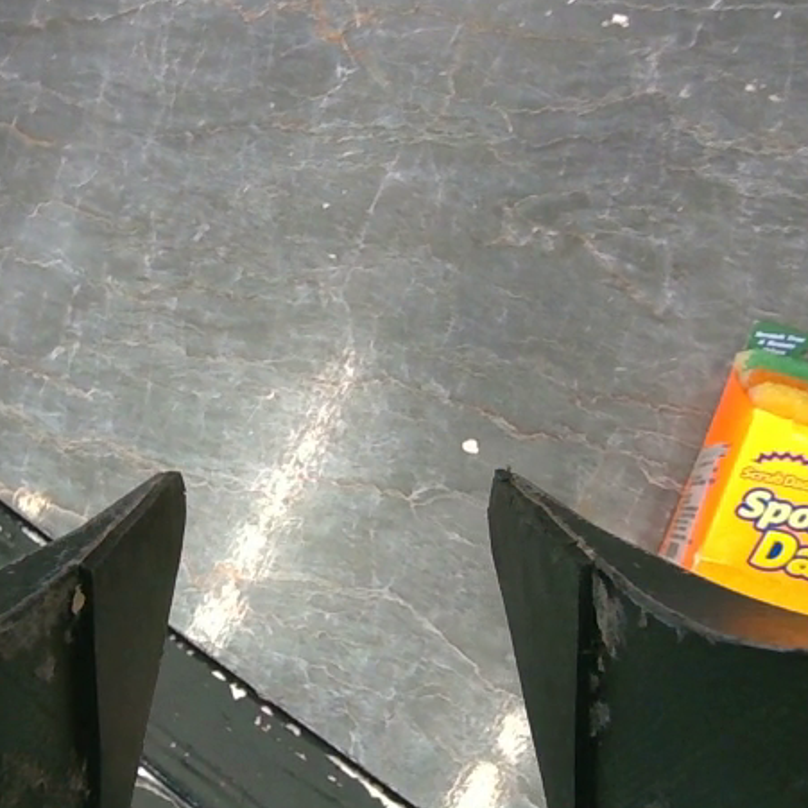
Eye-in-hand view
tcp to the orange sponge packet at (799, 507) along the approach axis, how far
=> Counting only the direction the gripper points, the orange sponge packet at (799, 507) is ahead of the jaw tips by 0.030 metres.
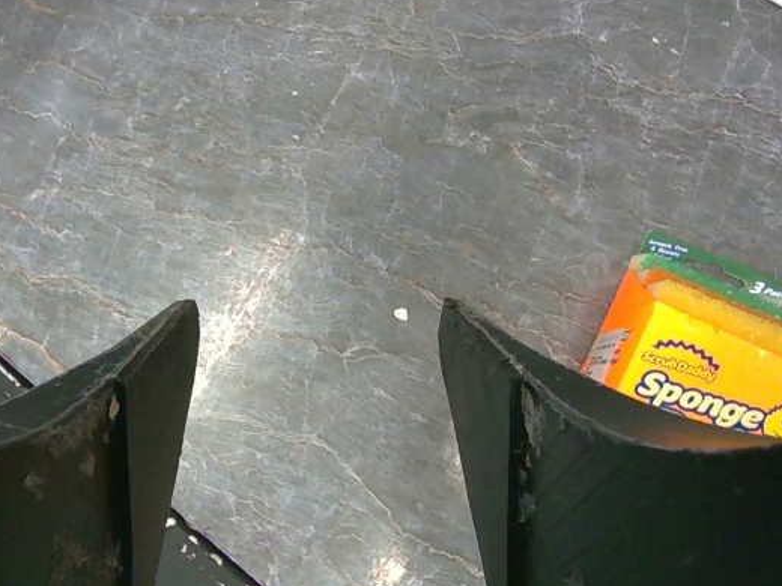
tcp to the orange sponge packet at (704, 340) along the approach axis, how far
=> Counting only the direction the gripper points, the orange sponge packet at (704, 340) is ahead of the jaw tips by 0.025 metres.
